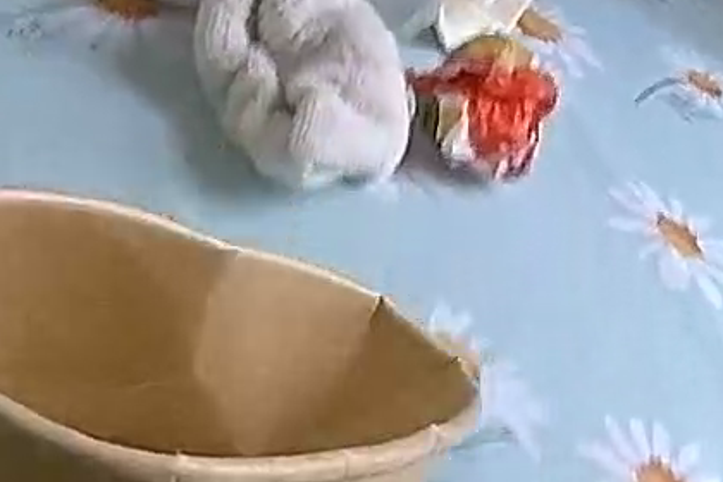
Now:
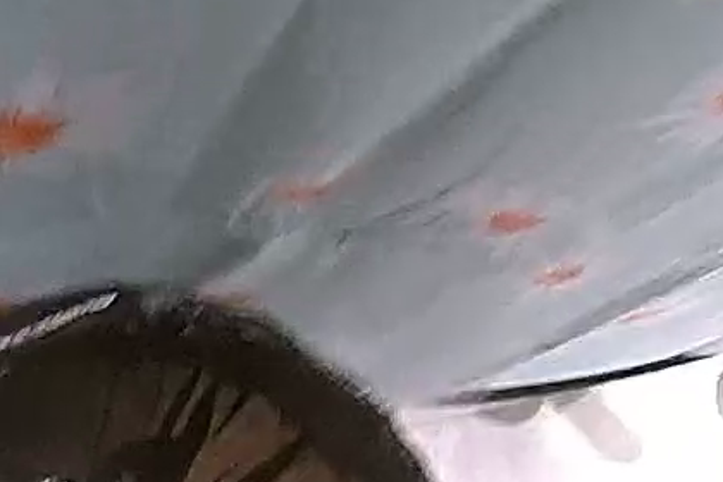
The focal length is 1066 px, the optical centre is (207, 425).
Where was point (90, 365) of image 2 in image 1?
out of view
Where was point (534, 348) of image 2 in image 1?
out of view
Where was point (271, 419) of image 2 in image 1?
out of view
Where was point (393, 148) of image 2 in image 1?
out of view
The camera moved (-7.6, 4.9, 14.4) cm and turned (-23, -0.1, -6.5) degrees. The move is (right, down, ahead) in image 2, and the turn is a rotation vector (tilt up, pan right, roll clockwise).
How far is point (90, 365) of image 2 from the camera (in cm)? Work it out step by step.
In image 1: out of view, so can't triangulate
Estimated depth: about 41.2 cm
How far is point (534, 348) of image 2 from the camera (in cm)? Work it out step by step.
In image 1: out of view, so can't triangulate
Estimated depth: about 50.9 cm
